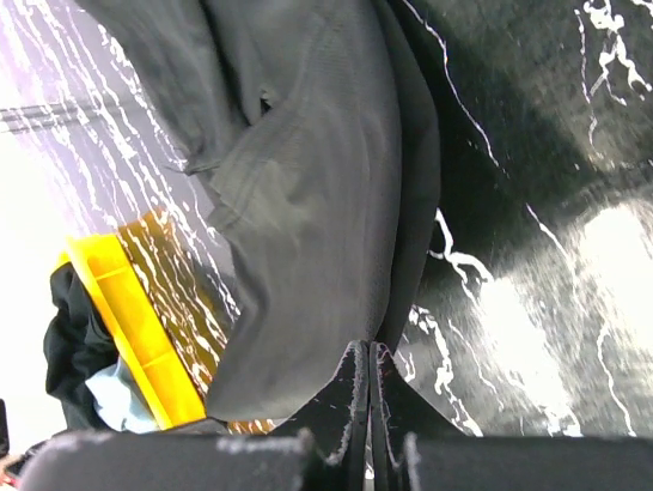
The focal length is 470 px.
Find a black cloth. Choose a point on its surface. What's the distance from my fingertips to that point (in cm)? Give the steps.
Where the fingertips would meet: pixel (368, 353), depth ≈ 14.9 cm
Black cloth: pixel (78, 346), depth ≈ 57.8 cm
Forward = object depth − fingertip depth = 57.8 − 14.9 = 42.9 cm
Right of the fingertips ≈ -36.7 cm
Down from the fingertips ≈ 4.8 cm
Total distance = √(forward² + right² + down²) = √(42.9² + (-36.7)² + 4.8²) = 56.7 cm
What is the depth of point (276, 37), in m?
0.253
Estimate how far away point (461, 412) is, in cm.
29.0
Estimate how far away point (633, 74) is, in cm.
15.9
